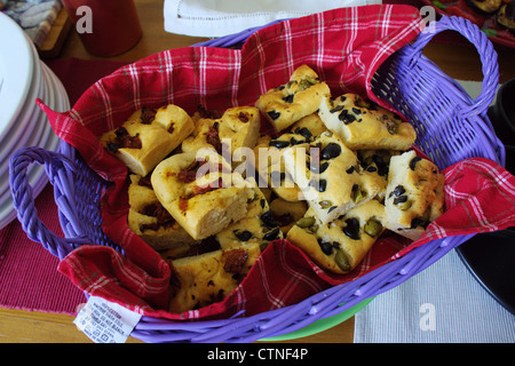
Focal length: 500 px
| the baked dough crust near (201,192) physical width | 70 mm. |
| the basket handle near (28,199) distance from lens | 354 mm. |
| the focaccia bread piece near (331,176) width (real) | 61 mm. |
| estimated depth of the focaccia bread piece near (331,176) | 442 mm. |
| camera-to-baked dough crust near (201,192) distance | 442 mm. |
